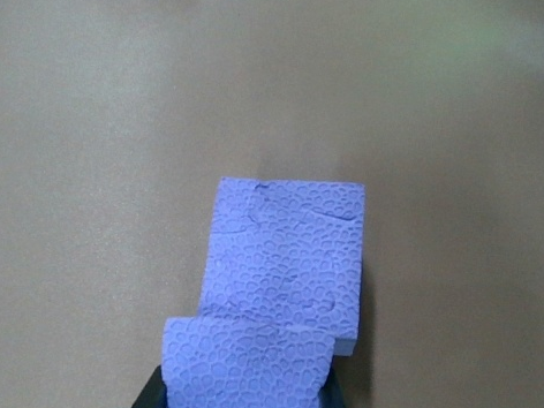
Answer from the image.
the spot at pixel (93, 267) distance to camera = 22.6 centimeters
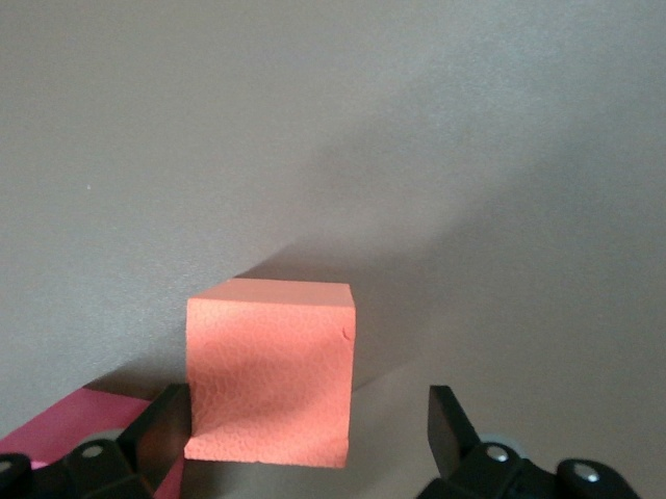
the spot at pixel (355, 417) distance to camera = 20.8 centimeters
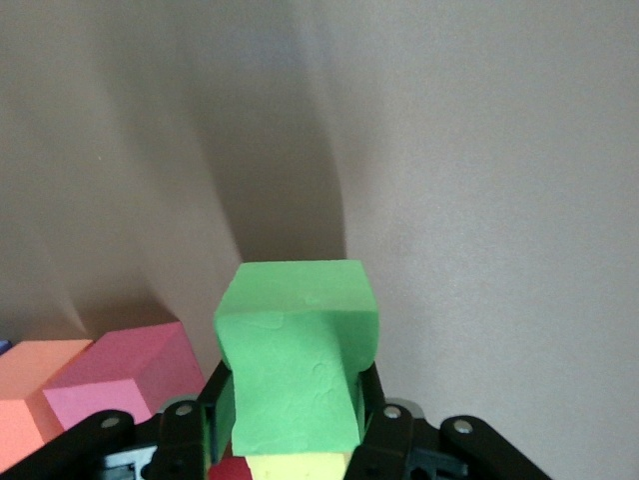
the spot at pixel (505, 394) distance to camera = 25.9 centimeters
